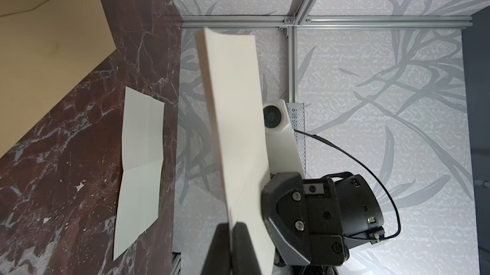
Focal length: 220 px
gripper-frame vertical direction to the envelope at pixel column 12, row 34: up
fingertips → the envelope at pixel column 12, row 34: 235mm
